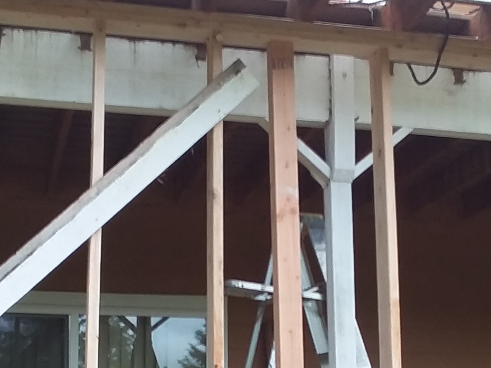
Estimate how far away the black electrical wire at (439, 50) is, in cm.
457.2
